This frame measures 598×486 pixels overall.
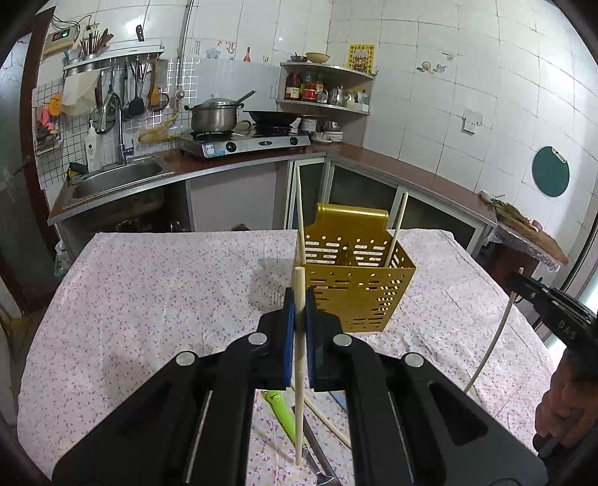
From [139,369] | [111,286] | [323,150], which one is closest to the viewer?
[139,369]

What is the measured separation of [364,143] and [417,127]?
1.620 ft

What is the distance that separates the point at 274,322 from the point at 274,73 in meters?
1.89

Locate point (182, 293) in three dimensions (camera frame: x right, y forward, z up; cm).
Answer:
(-19.1, 33.8, -9.0)

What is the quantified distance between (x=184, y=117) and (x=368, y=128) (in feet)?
4.61

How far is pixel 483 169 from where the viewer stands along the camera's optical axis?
1.17 metres

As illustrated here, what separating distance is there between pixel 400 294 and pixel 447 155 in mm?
1560

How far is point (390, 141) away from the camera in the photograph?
161.5 centimetres

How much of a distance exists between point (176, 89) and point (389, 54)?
1.58 meters

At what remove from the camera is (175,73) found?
0.94 m

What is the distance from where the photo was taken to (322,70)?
1.44 metres

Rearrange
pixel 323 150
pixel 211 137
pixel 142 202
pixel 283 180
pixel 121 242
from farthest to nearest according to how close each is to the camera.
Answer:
1. pixel 323 150
2. pixel 283 180
3. pixel 211 137
4. pixel 142 202
5. pixel 121 242

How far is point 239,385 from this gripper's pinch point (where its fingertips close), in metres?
0.08

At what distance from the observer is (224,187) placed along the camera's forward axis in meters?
1.06

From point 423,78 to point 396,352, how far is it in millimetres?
1809

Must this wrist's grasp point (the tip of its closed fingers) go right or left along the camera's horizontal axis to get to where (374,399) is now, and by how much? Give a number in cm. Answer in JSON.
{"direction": "right", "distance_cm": 2.1}

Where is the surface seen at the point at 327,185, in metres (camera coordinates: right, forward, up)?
(0.194, 1.507, 0.357)

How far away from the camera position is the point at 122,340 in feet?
0.78

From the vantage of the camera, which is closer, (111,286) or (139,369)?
(139,369)

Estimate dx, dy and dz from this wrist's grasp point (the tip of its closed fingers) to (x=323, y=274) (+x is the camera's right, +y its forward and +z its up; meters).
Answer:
(0.029, 0.130, -0.007)

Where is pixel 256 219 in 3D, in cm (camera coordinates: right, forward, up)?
(-25.1, 134.3, 11.3)

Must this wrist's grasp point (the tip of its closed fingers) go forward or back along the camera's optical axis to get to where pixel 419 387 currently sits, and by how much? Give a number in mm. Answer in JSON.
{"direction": "back", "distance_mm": 78}

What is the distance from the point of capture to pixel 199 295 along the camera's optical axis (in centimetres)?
34.3

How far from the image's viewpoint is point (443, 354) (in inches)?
11.28

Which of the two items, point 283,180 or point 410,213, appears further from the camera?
point 283,180

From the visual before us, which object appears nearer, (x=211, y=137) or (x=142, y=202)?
(x=142, y=202)

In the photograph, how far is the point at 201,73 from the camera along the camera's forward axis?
1068mm
